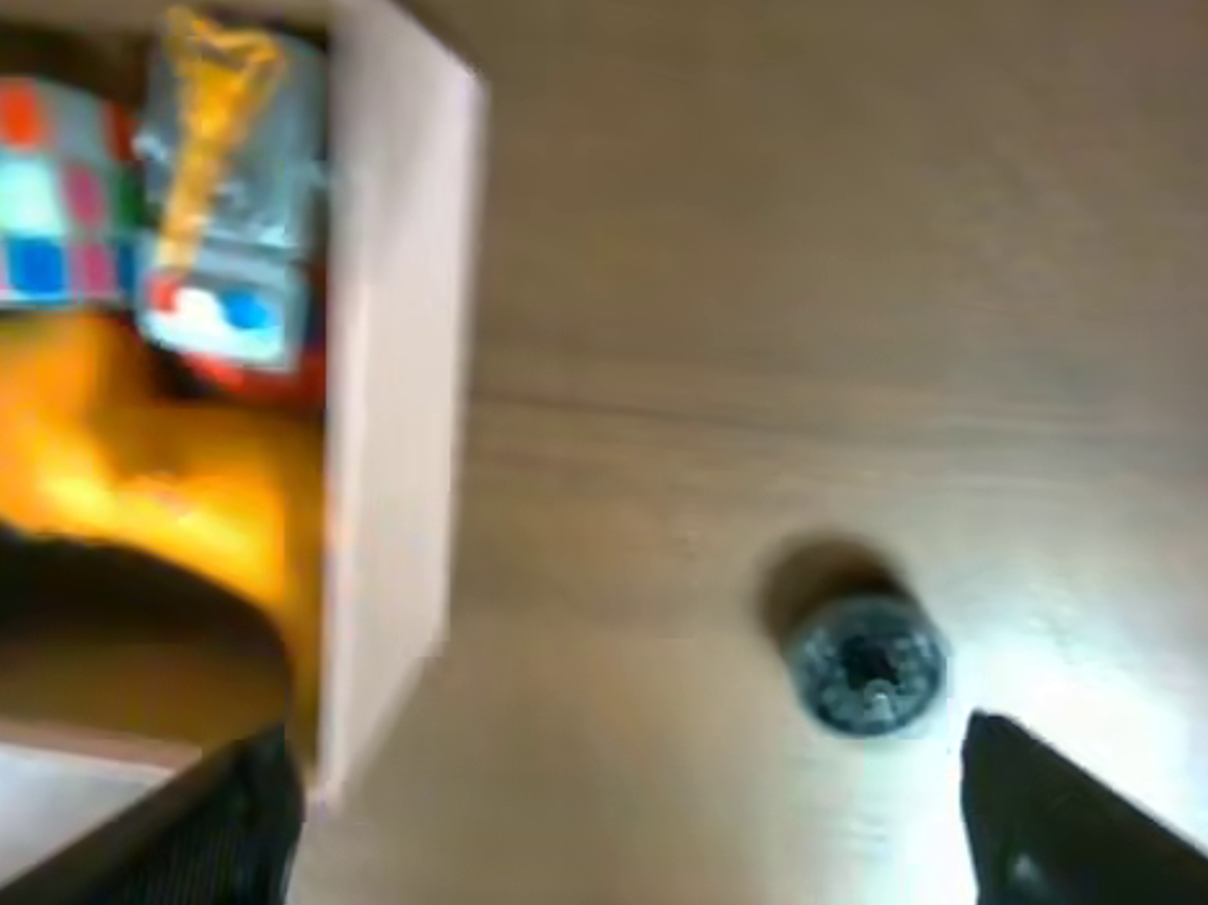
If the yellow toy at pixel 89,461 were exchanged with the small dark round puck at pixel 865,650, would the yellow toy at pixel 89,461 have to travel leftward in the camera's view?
No
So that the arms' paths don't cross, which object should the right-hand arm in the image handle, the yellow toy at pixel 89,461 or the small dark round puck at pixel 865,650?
The small dark round puck
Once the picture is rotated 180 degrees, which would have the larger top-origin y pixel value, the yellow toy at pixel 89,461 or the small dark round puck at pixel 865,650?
The yellow toy
